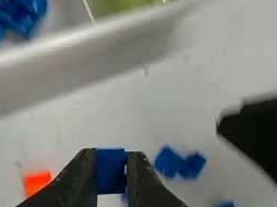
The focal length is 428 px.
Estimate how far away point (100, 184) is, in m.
0.131
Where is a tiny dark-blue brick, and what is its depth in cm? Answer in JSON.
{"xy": [109, 171], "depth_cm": 13.0}
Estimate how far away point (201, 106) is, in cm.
30.1
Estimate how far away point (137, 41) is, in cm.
29.5
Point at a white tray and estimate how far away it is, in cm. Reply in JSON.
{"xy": [16, 85], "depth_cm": 26.5}
